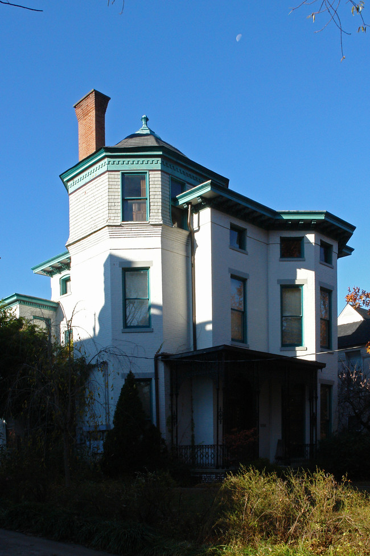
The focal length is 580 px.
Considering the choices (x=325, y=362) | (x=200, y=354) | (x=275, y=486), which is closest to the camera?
(x=275, y=486)

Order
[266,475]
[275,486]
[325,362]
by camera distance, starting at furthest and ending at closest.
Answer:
[325,362]
[266,475]
[275,486]

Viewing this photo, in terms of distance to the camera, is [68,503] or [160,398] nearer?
[68,503]

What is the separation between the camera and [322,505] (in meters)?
8.23

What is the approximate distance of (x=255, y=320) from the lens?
21.0 m

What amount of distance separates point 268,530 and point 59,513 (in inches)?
152

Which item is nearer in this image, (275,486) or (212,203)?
(275,486)

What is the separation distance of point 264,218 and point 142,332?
6.40 meters

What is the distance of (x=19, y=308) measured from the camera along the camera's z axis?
82.3 ft

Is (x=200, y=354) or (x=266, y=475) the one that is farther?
(x=200, y=354)

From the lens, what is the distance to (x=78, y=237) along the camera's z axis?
69.9ft

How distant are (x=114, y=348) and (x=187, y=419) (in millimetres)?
3360

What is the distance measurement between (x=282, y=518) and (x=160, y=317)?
1126 cm

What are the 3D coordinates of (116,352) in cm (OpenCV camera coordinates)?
(-222, 241, 1881)

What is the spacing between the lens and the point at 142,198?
1991 centimetres

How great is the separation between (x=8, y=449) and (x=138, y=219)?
8.48m

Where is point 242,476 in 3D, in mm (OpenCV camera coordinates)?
(1007, 3486, 10242)

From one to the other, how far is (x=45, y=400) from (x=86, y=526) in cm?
462

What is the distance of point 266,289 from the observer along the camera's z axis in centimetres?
2177

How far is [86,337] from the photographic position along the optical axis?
20.5 metres

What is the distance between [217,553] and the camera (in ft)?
25.2

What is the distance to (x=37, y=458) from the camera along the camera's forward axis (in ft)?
44.8

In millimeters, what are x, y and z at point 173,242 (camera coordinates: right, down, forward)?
(-382, -1216, 20047)
